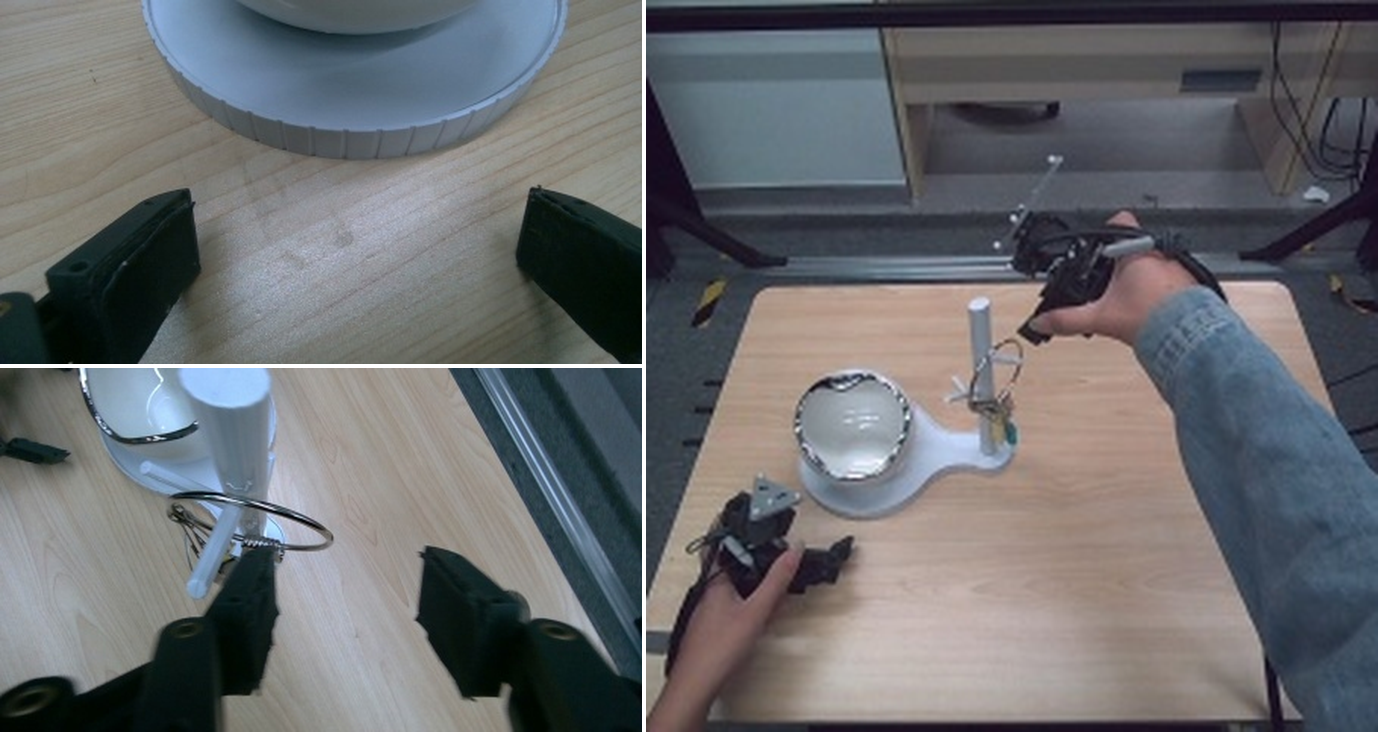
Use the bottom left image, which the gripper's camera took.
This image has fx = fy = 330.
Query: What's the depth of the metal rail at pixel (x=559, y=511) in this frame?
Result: That's 108.0 cm.
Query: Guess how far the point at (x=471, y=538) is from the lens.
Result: I'd say 36.3 cm.
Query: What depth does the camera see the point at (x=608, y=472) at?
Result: Roughly 113.0 cm.
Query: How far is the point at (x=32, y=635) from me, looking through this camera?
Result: 28.2 cm or so.
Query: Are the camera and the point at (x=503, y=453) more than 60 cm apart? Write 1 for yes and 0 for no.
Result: 1
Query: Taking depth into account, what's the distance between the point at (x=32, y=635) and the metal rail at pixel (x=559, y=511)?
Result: ~132.5 cm
